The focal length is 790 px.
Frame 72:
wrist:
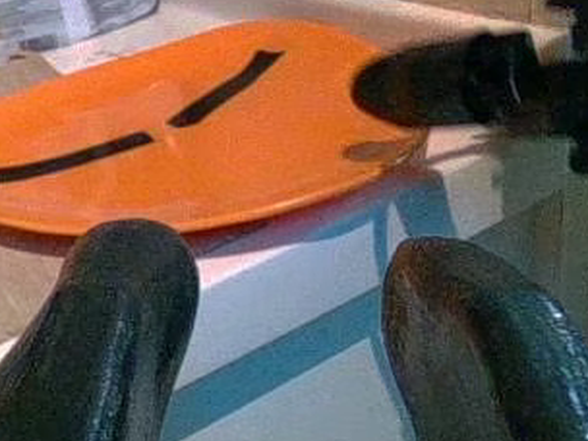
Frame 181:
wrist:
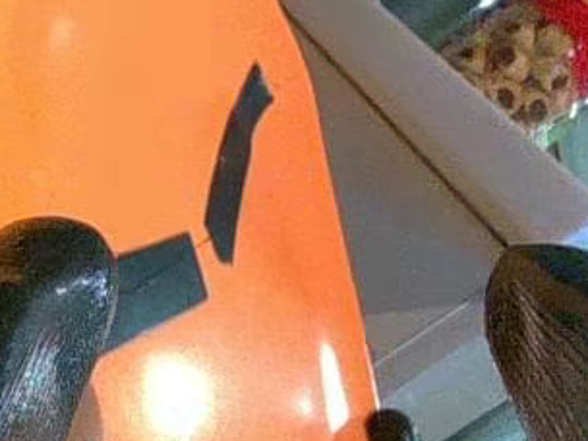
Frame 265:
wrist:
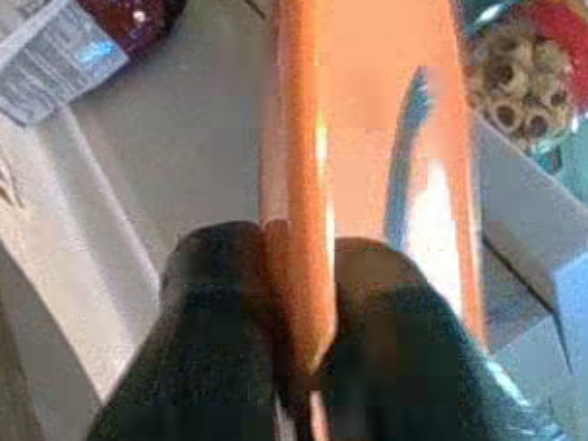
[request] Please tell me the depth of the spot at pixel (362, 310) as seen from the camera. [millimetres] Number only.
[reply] 74
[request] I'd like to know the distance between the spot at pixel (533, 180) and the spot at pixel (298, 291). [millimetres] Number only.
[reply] 352
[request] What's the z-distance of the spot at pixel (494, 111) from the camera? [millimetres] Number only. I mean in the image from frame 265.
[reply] 633
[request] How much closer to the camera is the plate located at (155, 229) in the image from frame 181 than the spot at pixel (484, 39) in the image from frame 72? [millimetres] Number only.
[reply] 47
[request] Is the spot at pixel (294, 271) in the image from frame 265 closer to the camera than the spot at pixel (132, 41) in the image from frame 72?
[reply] Yep
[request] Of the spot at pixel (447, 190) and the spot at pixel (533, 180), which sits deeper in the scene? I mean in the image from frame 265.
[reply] spot at pixel (533, 180)
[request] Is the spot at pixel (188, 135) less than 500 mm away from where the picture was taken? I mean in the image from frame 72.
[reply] Yep
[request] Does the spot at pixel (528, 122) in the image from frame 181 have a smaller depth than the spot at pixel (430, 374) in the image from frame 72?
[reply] Nope
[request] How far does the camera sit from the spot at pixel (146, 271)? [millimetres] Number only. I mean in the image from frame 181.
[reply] 169
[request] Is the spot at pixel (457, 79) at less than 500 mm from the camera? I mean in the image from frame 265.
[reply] Yep
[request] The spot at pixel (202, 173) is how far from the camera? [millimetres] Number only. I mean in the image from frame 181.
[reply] 215
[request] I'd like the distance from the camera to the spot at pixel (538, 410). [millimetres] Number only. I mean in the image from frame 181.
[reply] 94
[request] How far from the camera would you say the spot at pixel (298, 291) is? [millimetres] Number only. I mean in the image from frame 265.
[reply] 76
